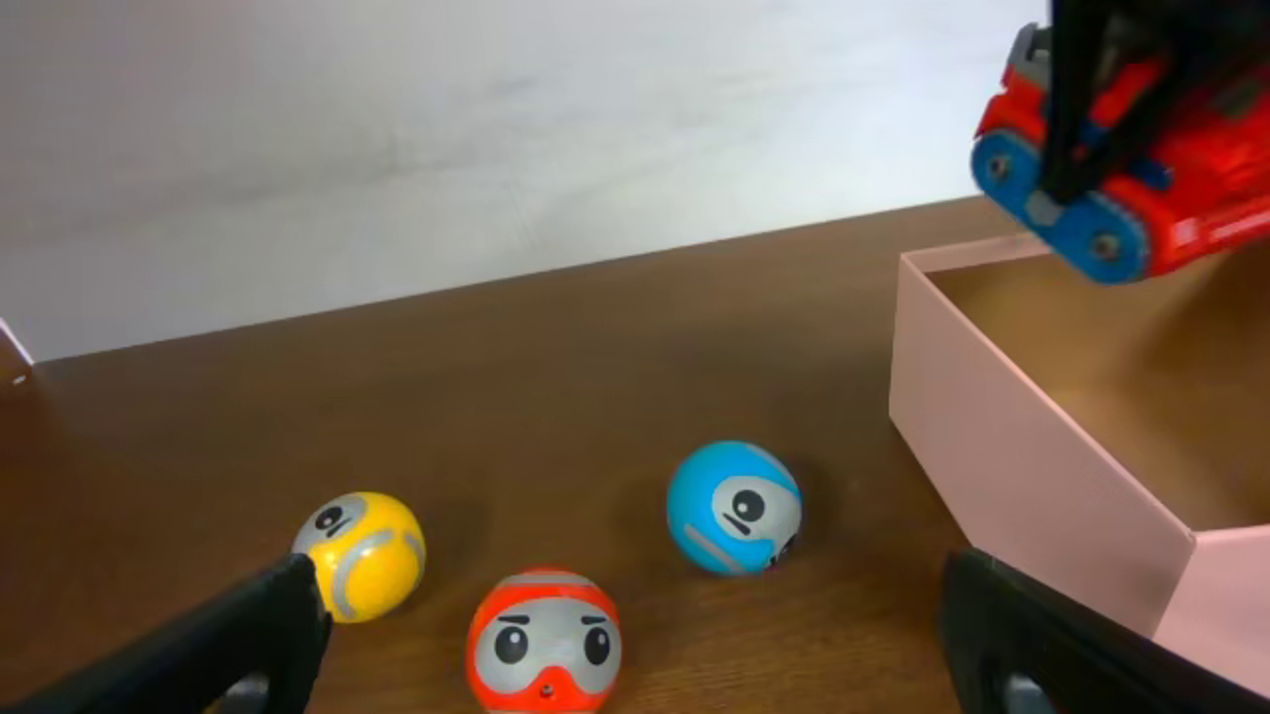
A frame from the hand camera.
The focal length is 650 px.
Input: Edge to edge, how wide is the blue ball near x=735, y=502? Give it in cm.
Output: 6
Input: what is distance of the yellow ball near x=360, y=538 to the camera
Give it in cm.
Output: 28
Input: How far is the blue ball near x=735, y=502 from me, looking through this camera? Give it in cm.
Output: 26
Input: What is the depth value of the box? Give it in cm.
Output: 36
